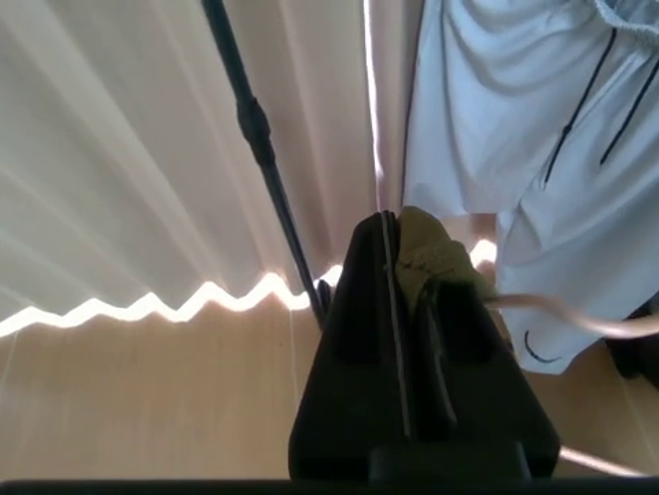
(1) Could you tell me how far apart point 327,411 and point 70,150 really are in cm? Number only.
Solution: 93.7
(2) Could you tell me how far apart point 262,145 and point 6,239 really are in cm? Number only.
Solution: 82.4
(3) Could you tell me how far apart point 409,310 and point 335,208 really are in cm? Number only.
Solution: 100.6
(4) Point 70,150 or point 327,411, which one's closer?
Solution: point 327,411
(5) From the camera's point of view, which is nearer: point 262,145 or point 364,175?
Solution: point 262,145
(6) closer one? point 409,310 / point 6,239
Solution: point 409,310
